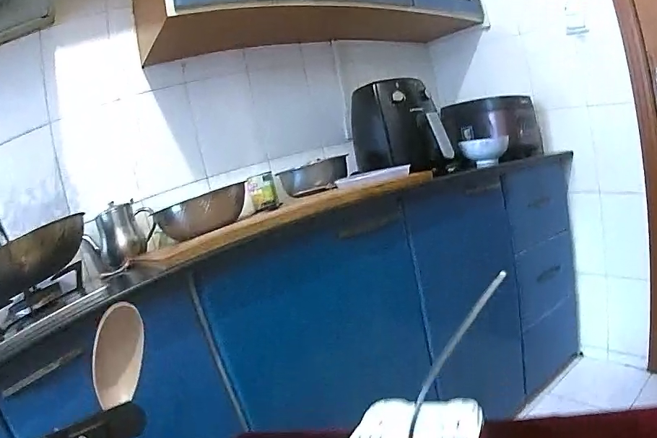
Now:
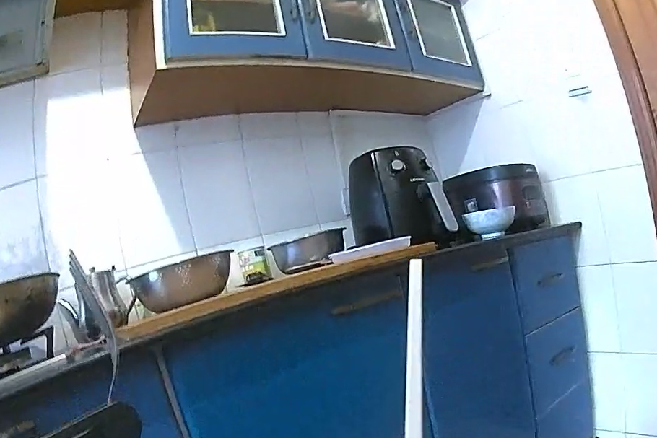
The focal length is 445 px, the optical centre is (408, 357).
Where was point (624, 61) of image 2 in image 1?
[623, 5]
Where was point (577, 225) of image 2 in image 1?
[569, 154]
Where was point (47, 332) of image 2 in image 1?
[75, 267]
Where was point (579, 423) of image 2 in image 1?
[564, 338]
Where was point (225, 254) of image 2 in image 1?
[240, 185]
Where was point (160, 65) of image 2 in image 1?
[170, 12]
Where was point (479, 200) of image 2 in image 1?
[475, 128]
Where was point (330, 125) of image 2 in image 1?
[333, 54]
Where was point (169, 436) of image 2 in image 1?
[199, 349]
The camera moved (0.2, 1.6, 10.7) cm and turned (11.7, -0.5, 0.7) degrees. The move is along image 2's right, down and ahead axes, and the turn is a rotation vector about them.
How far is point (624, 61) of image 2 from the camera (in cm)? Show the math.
Same point in image 1: (623, 5)
Lens distortion: too large to triangulate
Depth by eye ~ 98.9 cm
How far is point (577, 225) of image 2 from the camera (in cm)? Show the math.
Same point in image 1: (569, 154)
Lens distortion: too large to triangulate
Depth by eye ~ 130.2 cm
